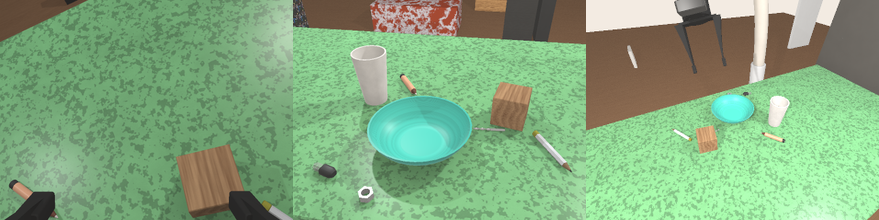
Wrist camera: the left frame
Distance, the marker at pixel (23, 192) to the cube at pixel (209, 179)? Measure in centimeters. It's about 25cm.
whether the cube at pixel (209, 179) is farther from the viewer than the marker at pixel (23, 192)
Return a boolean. false
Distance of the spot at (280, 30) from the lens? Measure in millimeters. It's roughly 437mm from the lens.
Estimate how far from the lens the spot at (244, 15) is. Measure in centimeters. Close to 46cm.
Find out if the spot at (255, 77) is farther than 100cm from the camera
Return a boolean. false
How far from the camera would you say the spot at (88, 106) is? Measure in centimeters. Around 45cm.
